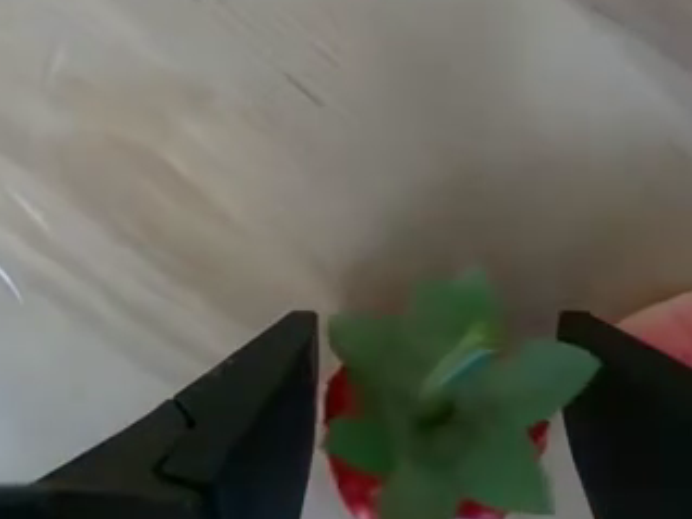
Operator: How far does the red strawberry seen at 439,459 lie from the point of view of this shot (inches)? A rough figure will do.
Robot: ~3 in
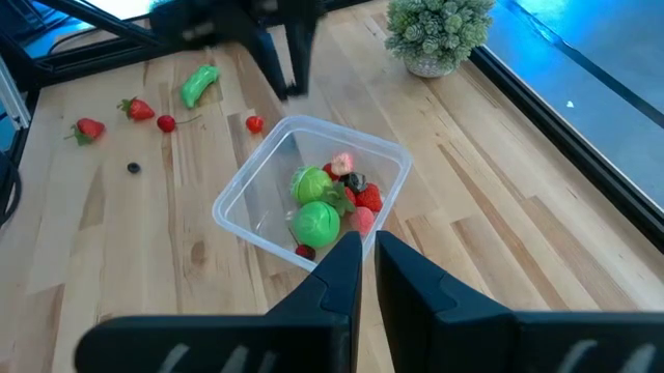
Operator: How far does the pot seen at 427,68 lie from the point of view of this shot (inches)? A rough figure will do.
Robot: ~21 in
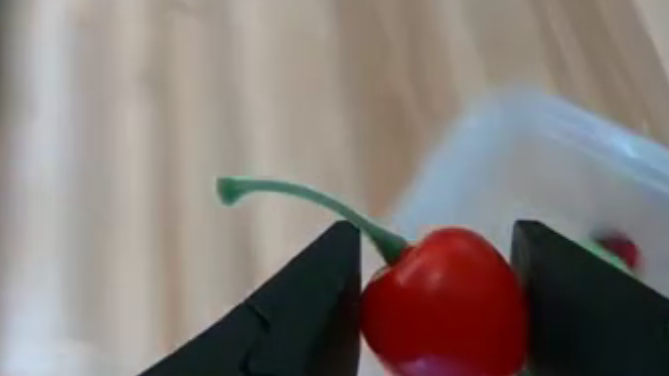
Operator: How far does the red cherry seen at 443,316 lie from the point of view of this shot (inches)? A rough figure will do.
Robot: ~4 in
